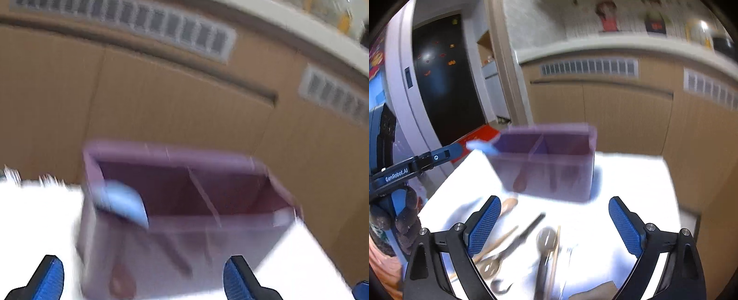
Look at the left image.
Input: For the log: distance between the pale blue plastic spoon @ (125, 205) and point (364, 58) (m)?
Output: The distance is about 0.73m.
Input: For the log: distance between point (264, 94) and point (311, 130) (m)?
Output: The distance is about 0.16m.
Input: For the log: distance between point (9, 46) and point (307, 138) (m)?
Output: The distance is about 0.85m.
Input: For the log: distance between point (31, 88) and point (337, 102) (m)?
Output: The distance is about 0.83m.
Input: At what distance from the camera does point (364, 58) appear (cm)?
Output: About 62cm from the camera.
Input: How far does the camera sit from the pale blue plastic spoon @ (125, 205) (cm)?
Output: Its depth is about 15cm.
